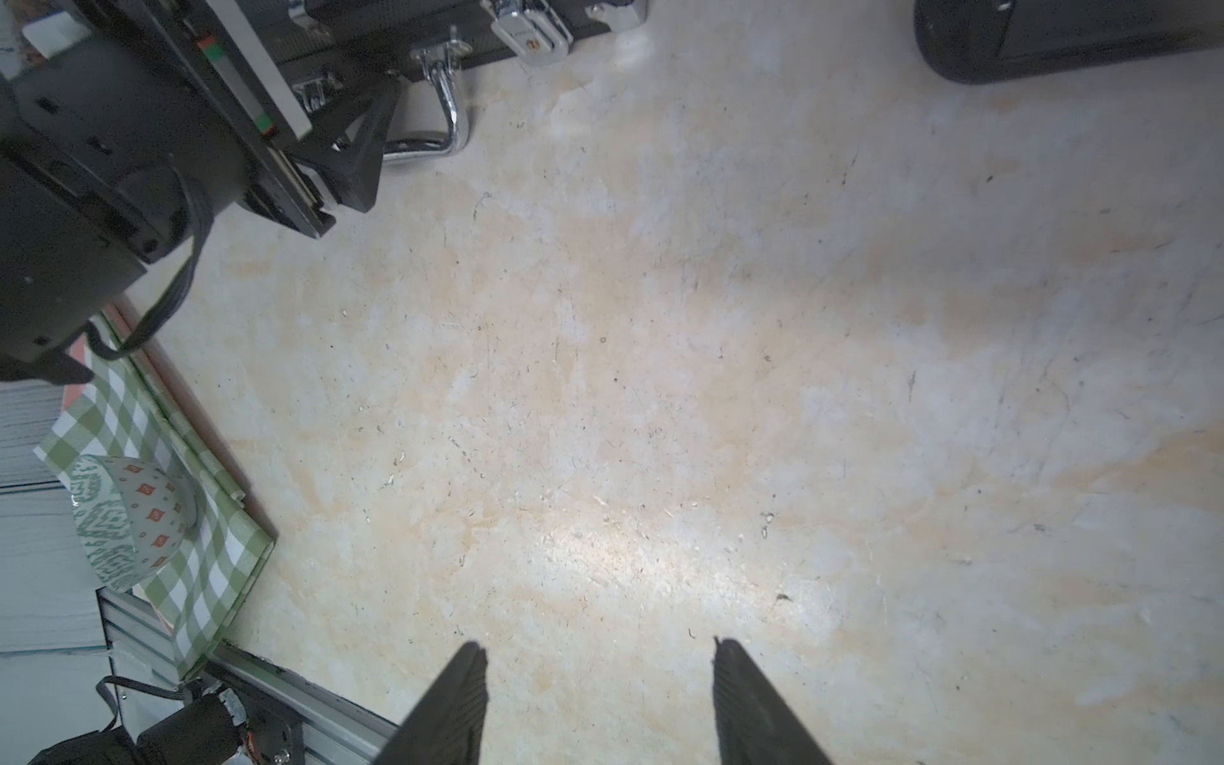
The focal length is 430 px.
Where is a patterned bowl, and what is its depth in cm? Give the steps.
Pixel: (130, 520)
Edges: (125, 457), (146, 578)
Span in pixels = sqrt((146 - 125)^2 + (578 - 457)^2) = 123 px
Physical span: about 10.2 cm
Distance = focal length * physical span / span in pixels = 430 * 10.2 / 123 = 35.7 cm
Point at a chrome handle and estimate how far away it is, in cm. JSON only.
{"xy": [438, 132], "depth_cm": 24.2}
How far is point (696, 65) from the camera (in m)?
0.185
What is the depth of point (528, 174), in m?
0.226
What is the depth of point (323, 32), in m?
0.207
